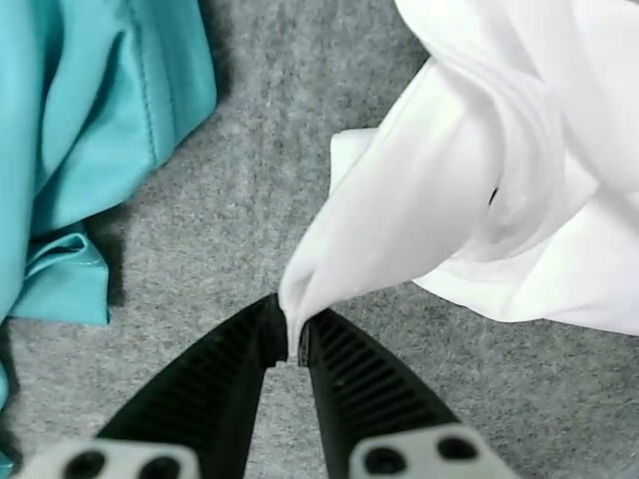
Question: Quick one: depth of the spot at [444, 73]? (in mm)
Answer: Roughly 130 millimetres.

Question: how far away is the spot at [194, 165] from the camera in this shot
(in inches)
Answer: Its depth is about 6.5 inches.

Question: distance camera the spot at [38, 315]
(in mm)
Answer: Estimated at 181 millimetres.

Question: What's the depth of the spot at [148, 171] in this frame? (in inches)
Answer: It's roughly 5.6 inches from the lens.

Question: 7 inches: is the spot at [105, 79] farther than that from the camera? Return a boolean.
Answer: False

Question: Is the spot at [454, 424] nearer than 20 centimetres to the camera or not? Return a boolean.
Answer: True

